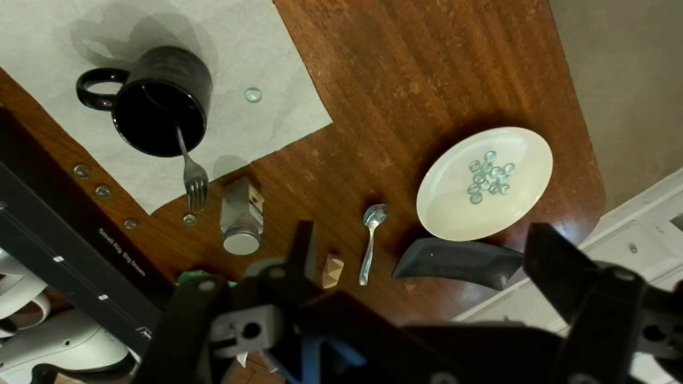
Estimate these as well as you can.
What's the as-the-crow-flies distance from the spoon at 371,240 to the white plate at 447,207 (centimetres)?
approx. 13.7 centimetres
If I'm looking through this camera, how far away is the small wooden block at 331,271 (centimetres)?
approx. 66.8 centimetres
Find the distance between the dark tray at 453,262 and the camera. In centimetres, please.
approx. 73.7 centimetres
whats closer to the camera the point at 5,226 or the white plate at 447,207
the point at 5,226
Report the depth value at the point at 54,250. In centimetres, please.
approx. 47.4 centimetres
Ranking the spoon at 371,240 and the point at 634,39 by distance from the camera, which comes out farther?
the point at 634,39
